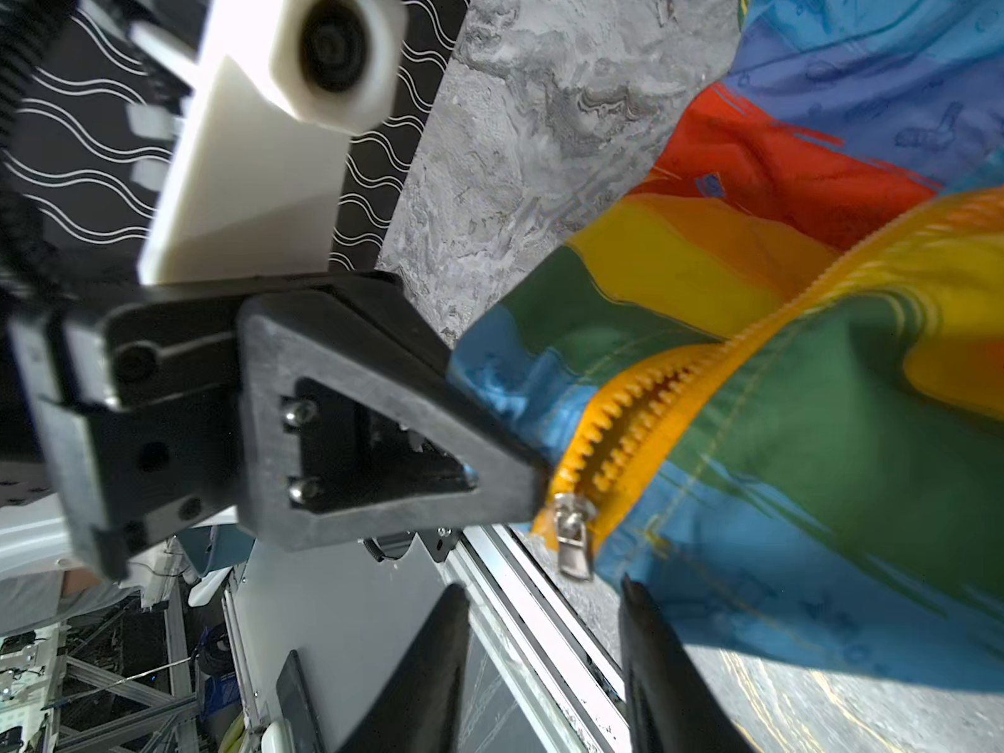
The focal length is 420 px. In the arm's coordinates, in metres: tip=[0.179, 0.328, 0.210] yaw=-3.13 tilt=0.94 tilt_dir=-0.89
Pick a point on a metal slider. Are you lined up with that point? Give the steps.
Metal slider: pixel (574, 508)
Where the gripper would land if lowered vertically: (759, 519)
Gap right in the picture ≈ 0.008 m (measured parallel to the ground, though from here the point appears left of the landing spot)
Gap up in the picture ≈ 0.020 m
Picture right, in the arm's axes = (cos(yaw), sin(yaw)) = (cos(-3.13), sin(-3.13)) = (-1.000, -0.012)
Picture up, in the arm's axes = (-sin(yaw), cos(yaw)) = (0.012, -1.000)
Move = gap right × picture right + gap up × picture up = 0.008 × (-1.000, -0.012) + 0.020 × (0.012, -1.000) = (-0.008, -0.020) m
New position = tip + move = (0.179, 0.328) + (-0.008, -0.020) = (0.171, 0.308) m
Distance to move = √((-0.008)² + (-0.020)²) = 0.022 m
Lined up (within 0.02 m)? 0.022 ≥ 0.02, so no
